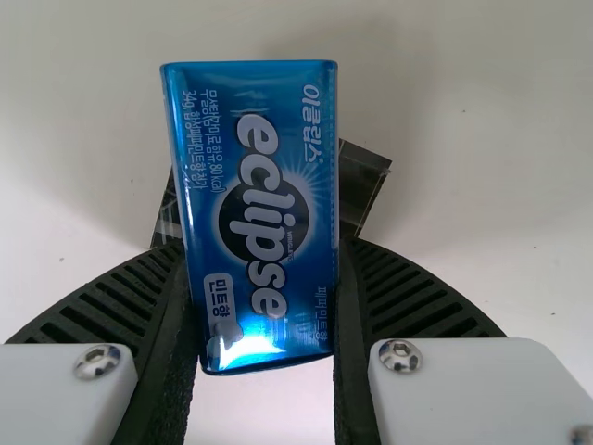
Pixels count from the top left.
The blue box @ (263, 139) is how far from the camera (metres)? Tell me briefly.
Maybe 0.079 meters.
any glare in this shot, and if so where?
Yes, there's a bright reflection on the shiny blue surface near its bottom end.
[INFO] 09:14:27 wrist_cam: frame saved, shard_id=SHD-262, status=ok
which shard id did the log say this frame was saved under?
SHD-262
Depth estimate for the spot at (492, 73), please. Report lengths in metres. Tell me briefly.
About 0.120 meters.
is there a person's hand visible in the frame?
No, no hand visible.
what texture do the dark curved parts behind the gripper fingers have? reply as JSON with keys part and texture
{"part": "dark curved parts behind the fingers", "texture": "ribbed or slotted"}
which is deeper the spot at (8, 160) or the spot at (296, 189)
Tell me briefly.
The spot at (8, 160) is more distant.
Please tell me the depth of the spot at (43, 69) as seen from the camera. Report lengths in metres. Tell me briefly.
It's 0.113 meters away.
